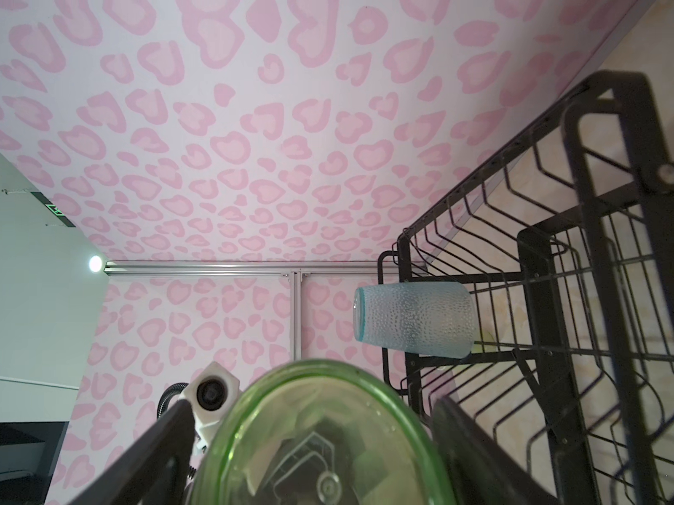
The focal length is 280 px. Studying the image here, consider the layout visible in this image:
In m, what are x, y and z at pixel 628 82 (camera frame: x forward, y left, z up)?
(0.141, -0.129, 0.071)

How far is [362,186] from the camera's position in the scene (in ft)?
2.006

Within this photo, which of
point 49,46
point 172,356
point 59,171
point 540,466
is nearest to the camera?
point 49,46

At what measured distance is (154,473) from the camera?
6.7cm

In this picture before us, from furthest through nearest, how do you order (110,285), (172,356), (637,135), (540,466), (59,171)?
1. (110,285)
2. (172,356)
3. (59,171)
4. (540,466)
5. (637,135)

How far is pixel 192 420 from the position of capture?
89 mm

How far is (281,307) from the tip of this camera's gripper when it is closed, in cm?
74.5

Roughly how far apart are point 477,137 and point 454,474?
0.551 metres

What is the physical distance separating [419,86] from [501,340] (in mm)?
446

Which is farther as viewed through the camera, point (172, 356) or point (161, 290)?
point (161, 290)

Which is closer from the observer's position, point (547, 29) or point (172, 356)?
point (547, 29)

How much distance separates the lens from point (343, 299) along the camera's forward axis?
859 mm

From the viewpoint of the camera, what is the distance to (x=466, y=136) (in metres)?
0.523

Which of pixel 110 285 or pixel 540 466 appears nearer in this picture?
pixel 540 466

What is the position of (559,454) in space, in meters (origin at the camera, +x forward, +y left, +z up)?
(0.369, -0.266, -0.228)

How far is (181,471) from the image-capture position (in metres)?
0.081

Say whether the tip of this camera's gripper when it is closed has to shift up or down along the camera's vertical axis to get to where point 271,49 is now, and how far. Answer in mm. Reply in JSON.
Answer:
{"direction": "up", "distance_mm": 311}

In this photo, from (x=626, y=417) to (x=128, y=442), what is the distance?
2.831 ft

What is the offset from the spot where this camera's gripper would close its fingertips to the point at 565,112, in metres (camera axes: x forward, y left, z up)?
(0.043, -0.111, 0.109)

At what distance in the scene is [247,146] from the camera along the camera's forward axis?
1.653 feet

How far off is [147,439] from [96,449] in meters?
0.831

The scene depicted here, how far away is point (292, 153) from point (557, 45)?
40.2 cm

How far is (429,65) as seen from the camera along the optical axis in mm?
415

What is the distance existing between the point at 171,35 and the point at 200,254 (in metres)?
0.551

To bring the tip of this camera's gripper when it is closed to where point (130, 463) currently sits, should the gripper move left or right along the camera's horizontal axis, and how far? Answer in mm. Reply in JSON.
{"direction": "left", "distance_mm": 39}

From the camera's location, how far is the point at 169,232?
699 millimetres

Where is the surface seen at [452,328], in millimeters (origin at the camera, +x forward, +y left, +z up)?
(301, -115, -73)
